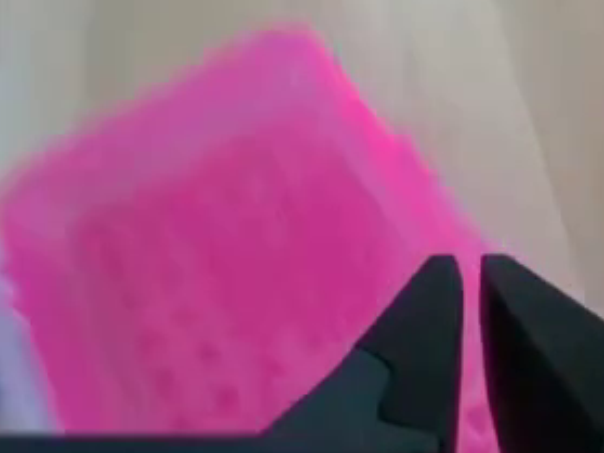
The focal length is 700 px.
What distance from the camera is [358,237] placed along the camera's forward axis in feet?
0.870

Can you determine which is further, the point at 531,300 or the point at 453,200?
the point at 453,200

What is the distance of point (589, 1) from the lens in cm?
28.8

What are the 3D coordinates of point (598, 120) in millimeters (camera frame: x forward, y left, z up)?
(264, -119, 42)

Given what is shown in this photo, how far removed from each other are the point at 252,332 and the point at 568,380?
0.196 metres

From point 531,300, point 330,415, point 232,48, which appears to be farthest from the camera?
point 232,48

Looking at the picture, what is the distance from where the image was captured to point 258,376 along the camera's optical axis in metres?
0.251

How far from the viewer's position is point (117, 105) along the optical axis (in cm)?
31.7

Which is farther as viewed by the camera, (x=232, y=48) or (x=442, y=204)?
(x=232, y=48)

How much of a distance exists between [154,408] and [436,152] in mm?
139

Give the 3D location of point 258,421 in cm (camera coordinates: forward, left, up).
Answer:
(24.4, 1.3, -6.5)

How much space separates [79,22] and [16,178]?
8.4cm

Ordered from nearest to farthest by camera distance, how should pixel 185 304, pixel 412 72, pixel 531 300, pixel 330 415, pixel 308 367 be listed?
1. pixel 330 415
2. pixel 531 300
3. pixel 308 367
4. pixel 185 304
5. pixel 412 72

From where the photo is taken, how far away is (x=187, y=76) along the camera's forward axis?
316 millimetres

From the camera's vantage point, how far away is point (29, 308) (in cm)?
28.2

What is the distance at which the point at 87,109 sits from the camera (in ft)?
1.049

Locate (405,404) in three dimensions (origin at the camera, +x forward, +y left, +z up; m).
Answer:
(0.063, -0.009, -0.016)

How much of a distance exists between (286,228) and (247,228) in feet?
0.050

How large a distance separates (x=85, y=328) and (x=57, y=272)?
0.090 feet

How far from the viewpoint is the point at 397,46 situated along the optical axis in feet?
0.982

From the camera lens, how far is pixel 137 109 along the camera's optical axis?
313mm
